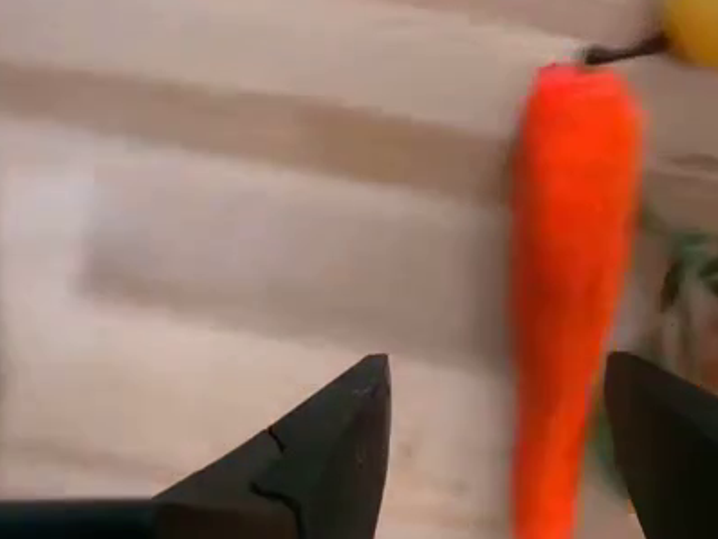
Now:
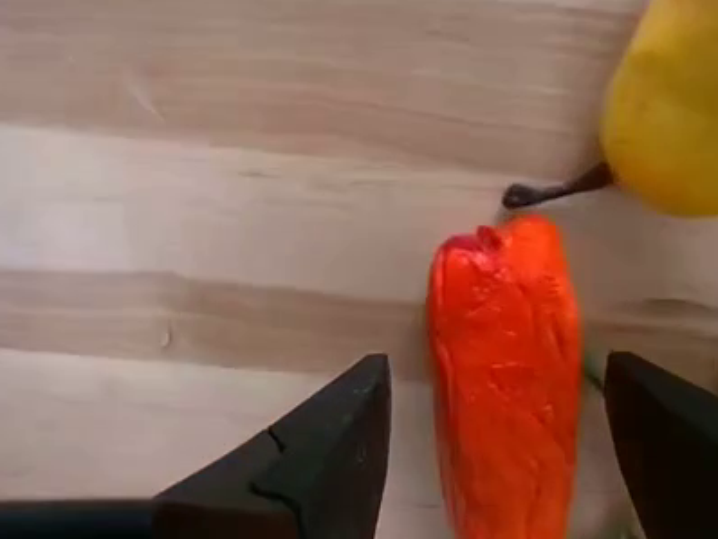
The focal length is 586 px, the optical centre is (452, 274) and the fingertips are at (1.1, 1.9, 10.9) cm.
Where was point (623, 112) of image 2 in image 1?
out of view
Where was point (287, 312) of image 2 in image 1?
[403, 139]
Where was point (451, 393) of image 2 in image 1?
[532, 227]
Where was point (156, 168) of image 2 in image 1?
[305, 11]
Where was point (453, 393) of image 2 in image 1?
[533, 227]
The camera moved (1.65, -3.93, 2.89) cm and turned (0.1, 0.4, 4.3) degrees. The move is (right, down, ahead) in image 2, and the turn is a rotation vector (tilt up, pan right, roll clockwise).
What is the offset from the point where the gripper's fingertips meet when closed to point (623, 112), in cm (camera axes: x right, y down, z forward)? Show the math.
Same point in image 1: out of view, so can't triangulate
Depth ≈ 9.1 cm
Right of the camera = (x - centre x) · depth / focal length = (623 - 452) · 9.1 / 586 = 2.7 cm
Down from the camera = (y - centre y) · depth / focal length = (112 - 274) · 9.1 / 586 = -2.5 cm
Offset = (right, down, depth) - fingertips = (2.7, -2.5, 9.1) - (1.1, 1.9, 10.9) = (1.6, -4.4, -1.8) cm
Between the fingers? no
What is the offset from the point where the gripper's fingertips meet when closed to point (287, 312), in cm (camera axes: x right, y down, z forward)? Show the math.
Same point in image 1: (403, 139)
Lens distortion: small
Without the rotation = (403, 139) rotated by (-0.1, -0.4, -4.3) degrees = (389, 144)
Disparity in y = 144 - 312 = -168 px
Pixels from centre = 144 - 274 = -130 px
Depth = (focal length · move down - pixels from centre · move ahead) / disparity = (586 · (-3.93) - (-130) · 2.89) / (-168) = (-2302.98 - (-375.7)) / (-168) = -1927.28 / (-168) = 11.5 cm
Right of the camera = (x - centre x) · depth / focal length = (287 - 452) · 11.5 / 586 = -3.2 cm
Down from the camera = (y - centre y) · depth / focal length = (312 - 274) · 11.5 / 586 = 0.7 cm
Offset = (right, down, depth) - fingertips = (-3.2, 0.7, 11.5) - (1.1, 1.9, 10.9) = (-4.3, -1.2, 0.6) cm
Between the fingers? maybe
